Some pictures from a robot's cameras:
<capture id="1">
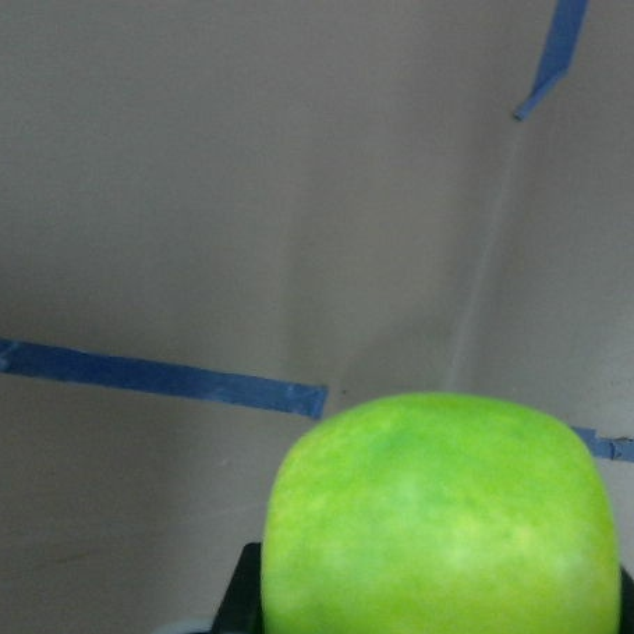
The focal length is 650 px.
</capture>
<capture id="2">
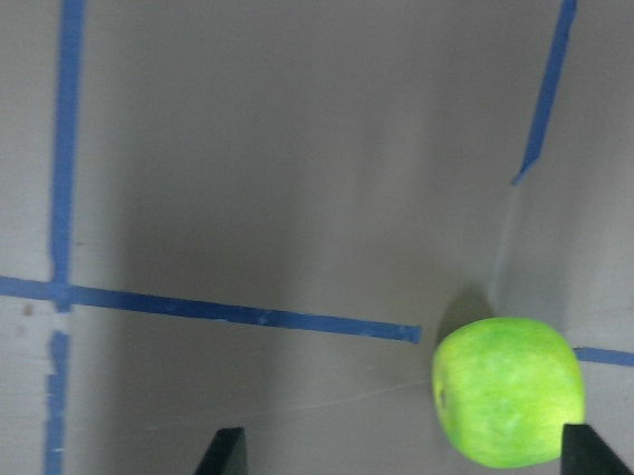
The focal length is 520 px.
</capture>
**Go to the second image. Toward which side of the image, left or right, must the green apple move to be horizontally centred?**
left

